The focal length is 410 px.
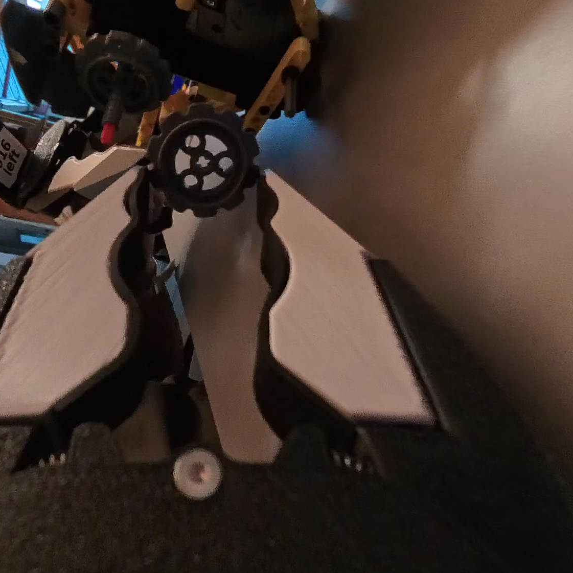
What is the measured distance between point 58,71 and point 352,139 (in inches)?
4.92

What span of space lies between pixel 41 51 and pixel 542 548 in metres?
0.19

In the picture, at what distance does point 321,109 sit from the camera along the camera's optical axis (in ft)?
0.60

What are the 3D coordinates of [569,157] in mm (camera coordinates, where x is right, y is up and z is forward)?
(53, 27, 89)

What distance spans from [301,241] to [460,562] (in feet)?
0.20

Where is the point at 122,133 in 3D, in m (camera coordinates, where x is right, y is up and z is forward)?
(-0.129, 0.120, 0.288)

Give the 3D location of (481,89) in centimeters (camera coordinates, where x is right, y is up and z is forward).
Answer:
(4.8, 5.1, 10.8)

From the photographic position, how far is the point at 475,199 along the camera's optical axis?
0.350 ft

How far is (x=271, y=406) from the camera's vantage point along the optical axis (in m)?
0.08

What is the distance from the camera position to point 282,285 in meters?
0.10

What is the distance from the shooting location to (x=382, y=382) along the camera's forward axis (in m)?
0.08

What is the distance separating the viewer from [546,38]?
0.309ft

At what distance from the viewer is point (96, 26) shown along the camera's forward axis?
15.1 centimetres

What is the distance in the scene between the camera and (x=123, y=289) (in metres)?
0.08

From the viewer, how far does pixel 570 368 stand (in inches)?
3.43
